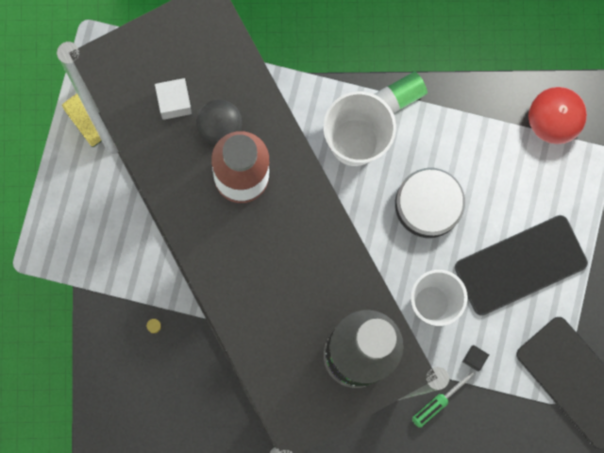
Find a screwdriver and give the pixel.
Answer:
(436,405)

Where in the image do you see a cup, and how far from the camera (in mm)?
(359,127), 1779 mm

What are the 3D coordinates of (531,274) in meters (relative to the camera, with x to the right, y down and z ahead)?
(0.286, 0.059, 1.754)

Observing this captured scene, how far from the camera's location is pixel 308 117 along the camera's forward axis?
178.3 cm

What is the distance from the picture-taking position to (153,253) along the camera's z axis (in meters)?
1.751

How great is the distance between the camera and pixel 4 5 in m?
2.436

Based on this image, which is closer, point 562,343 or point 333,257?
point 333,257

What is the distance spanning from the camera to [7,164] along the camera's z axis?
239.5cm

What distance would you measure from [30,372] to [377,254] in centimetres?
82.7

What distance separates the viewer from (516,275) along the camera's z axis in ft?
5.752

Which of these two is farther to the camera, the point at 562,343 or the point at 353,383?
the point at 562,343

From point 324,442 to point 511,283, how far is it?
0.999 ft

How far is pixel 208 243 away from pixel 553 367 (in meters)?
0.600

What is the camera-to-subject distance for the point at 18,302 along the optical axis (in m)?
2.361

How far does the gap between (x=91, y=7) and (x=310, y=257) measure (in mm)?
1251

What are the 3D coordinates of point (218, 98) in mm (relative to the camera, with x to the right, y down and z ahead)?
(-79, -122, 1339)

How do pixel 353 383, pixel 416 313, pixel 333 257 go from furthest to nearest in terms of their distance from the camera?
pixel 416 313, pixel 333 257, pixel 353 383

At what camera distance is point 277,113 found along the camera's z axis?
52.70 inches

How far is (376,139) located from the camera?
1.777 meters
